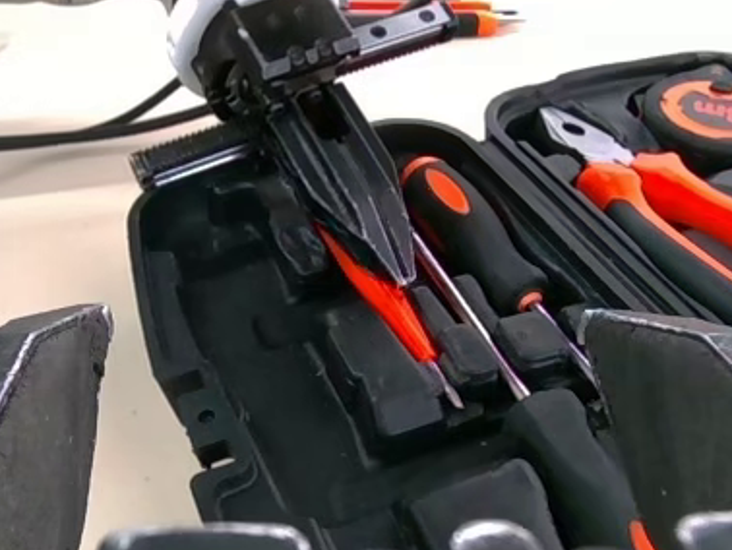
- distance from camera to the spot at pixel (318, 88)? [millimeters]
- approx. 255 mm
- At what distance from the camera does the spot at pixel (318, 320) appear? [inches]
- approx. 9.6 in
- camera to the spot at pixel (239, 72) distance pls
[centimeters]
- approx. 24.8 cm
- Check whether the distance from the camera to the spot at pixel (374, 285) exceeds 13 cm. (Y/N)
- Y
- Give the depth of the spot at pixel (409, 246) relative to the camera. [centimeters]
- approx. 25.5 cm
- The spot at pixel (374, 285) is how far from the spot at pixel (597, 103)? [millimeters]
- approx. 157 mm
